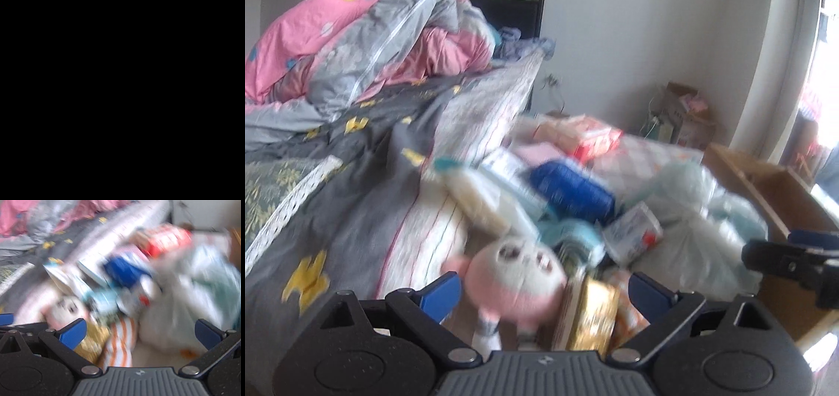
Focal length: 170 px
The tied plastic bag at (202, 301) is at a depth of 22.2 centimetres.
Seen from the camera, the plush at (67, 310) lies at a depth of 31.0 centimetres.
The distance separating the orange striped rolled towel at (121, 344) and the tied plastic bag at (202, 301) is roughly 14.3 centimetres.
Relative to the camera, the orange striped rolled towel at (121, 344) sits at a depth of 27.1 centimetres.
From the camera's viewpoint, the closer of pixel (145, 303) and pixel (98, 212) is pixel (145, 303).
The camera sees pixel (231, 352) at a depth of 6.5 centimetres.
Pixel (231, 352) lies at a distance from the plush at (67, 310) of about 28.7 centimetres.
